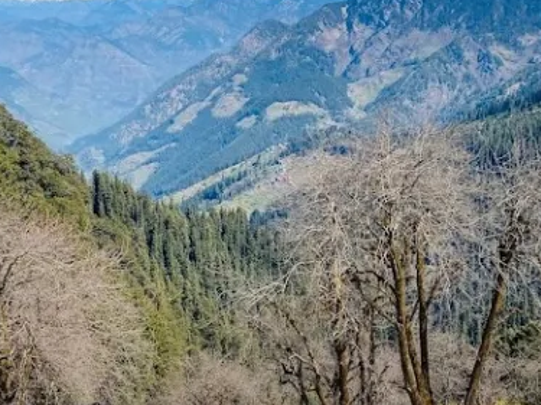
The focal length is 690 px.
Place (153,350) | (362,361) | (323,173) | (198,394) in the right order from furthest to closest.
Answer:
(153,350), (198,394), (362,361), (323,173)

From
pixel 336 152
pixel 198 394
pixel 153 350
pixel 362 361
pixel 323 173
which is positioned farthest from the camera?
pixel 153 350

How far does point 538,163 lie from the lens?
15.6 meters

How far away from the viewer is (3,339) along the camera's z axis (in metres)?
15.5

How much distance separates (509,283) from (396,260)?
2.87 m

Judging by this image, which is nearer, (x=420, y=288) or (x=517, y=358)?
(x=420, y=288)

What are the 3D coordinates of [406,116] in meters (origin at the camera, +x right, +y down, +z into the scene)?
(3.29, -2.11, 17.07)

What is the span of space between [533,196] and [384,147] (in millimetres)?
3356

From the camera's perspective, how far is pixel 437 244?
15.2 metres

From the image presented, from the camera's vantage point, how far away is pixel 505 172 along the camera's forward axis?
1548 cm

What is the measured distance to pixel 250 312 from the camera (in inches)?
647

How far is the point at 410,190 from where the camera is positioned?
1435 centimetres

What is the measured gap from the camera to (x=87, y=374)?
20726mm

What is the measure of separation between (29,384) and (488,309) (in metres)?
12.7

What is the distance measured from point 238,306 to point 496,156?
7.16 meters

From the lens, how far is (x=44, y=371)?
1883 centimetres

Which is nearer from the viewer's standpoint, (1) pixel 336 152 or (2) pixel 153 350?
(1) pixel 336 152

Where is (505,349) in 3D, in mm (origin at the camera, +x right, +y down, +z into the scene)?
(20921, 13176, 62840)

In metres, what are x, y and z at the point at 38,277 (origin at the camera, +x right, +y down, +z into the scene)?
(-5.90, 1.91, 17.01)

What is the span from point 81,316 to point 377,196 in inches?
376

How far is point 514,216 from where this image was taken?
15.3 metres

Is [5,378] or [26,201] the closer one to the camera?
[5,378]

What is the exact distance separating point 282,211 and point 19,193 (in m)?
41.3
